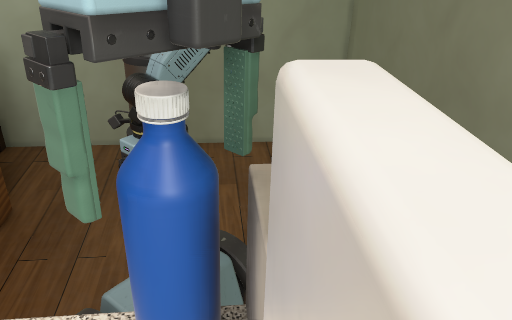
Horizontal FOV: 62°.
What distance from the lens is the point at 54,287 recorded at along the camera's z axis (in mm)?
1651

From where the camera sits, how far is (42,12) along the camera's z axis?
20.1 cm

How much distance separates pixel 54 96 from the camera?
188 millimetres

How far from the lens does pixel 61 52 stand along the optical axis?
185mm

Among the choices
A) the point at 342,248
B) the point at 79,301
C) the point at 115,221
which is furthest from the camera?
the point at 115,221

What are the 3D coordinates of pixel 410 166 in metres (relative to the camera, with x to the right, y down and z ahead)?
(0.037, 0.002, 0.101)

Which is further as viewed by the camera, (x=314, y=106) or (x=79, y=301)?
(x=79, y=301)

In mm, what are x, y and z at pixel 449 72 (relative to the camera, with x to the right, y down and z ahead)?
(707, -320, 1549)

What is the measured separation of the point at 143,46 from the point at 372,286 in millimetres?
160

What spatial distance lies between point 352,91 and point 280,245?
78 millimetres

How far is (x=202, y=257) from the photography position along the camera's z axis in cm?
30.5

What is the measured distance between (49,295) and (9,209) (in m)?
0.665

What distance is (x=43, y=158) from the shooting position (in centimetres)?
258.5

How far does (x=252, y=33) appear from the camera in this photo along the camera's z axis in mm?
253

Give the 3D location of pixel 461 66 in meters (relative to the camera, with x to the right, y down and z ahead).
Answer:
(0.715, -0.325, 1.475)

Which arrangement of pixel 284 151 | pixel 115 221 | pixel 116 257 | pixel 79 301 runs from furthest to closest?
pixel 115 221
pixel 116 257
pixel 79 301
pixel 284 151

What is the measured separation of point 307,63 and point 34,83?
4.97 inches

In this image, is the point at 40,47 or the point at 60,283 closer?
the point at 40,47

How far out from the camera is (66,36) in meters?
0.193

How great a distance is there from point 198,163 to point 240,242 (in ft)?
3.677

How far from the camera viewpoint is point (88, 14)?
177 mm

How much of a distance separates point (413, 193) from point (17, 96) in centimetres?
291.1

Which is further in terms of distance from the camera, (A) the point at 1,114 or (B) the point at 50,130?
(A) the point at 1,114
